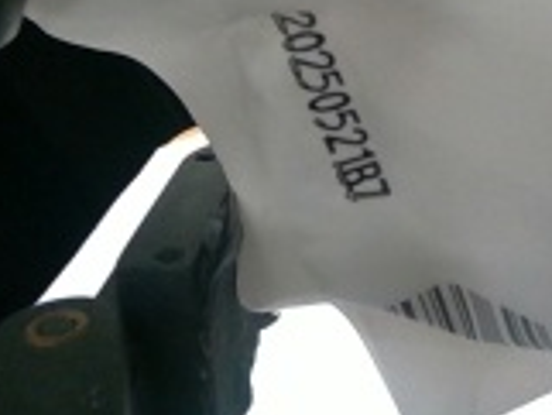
Would you say point (526, 135) or point (169, 42) is farther from the camera? Answer: Point (169, 42) is further.
What's the camera's distance to point (132, 313), in inches? Round it. Answer: Depth: 3 inches.
What's the camera's distance to point (149, 300), in inches? Round it. Answer: 3 inches or so.
Give me the depth of point (437, 279). (in inches) Round it. Answer: Somewhere near 3 inches.
please estimate depth for point (214, 186)
(in inches) Round it. Answer: 4 inches, roughly.
How far does point (526, 135) sit from point (60, 334), in inches? Round it. Answer: It comes to 2 inches.
Checking: how far is point (60, 334) from my camera right now, in inches? Round it. Answer: Its depth is about 3 inches.
